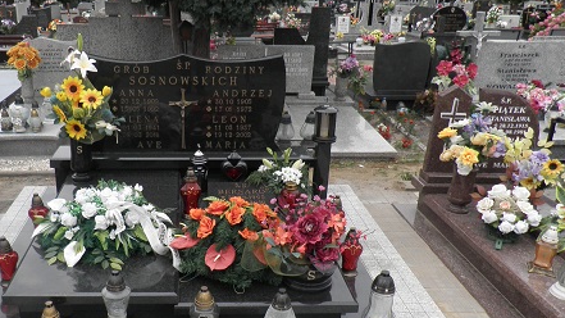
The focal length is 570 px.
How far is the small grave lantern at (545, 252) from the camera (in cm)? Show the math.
Edges: (551, 225), (539, 273)
Physical size ≈ 25.0 cm
Size in pixels = sqrt((551 - 539)^2 + (273 - 225)^2) = 49 px
Depth = focal length * physical size / size in pixels = 570 * 25.0 / 49 = 290.8 cm
